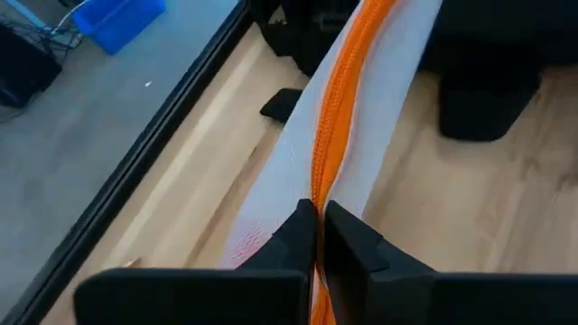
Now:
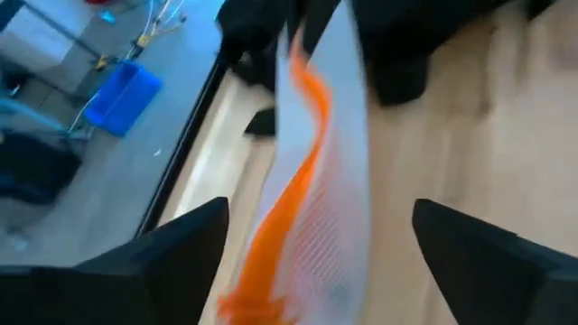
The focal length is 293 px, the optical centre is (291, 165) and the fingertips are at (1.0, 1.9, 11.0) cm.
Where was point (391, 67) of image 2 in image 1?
[471, 93]
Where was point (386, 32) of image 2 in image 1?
[475, 43]
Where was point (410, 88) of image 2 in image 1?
[492, 129]
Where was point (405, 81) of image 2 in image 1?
[485, 116]
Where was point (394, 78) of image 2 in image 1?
[471, 107]
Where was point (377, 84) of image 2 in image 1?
[443, 107]
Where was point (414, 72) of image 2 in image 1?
[501, 110]
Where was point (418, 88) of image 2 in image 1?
[501, 132]
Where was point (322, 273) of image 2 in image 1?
out of view
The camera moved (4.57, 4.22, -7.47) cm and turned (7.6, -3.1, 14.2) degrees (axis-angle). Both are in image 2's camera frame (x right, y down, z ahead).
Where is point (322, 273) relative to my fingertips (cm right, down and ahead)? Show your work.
In image 1: out of view, so can't triangulate
Depth by eye ≈ 12.6 cm
Right of the camera = (x − centre x) × depth ÷ focal length = (322 − 291) × 12.6 ÷ 293 = 1.3 cm
Down from the camera = (y − centre y) × depth ÷ focal length = (273 − 165) × 12.6 ÷ 293 = 4.6 cm
From the fingertips = (right, down, depth) − fingertips = (1.3, 4.6, 12.6) − (1.0, 1.9, 11.0) = (0.3, 2.7, 1.6) cm
Between the fingers? no
